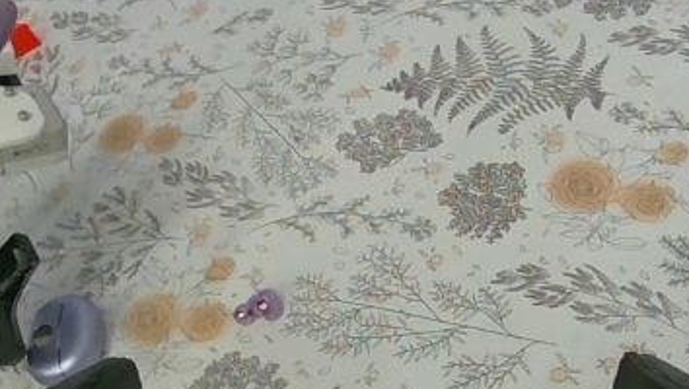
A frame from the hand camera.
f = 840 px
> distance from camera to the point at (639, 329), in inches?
approx. 17.6 inches
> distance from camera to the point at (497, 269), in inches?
approx. 19.6 inches
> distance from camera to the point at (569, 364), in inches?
approx. 17.6 inches
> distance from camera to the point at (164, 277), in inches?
approx. 22.5 inches
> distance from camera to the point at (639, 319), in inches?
approx. 17.8 inches
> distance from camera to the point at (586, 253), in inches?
approx. 19.2 inches
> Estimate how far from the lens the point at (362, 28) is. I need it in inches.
approx. 26.2 inches
